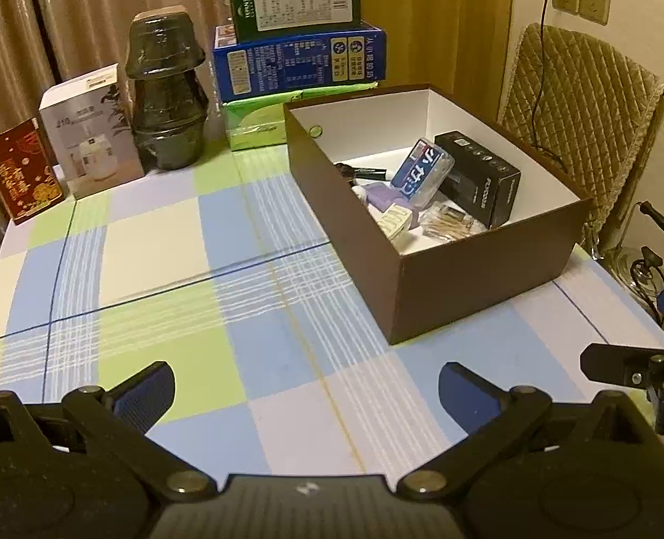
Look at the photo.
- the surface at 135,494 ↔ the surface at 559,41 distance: 1.082 m
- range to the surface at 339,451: 0.312 m
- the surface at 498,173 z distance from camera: 0.456 m
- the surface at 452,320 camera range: 0.402 m
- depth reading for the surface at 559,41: 0.750 m
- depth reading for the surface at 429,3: 0.790 m
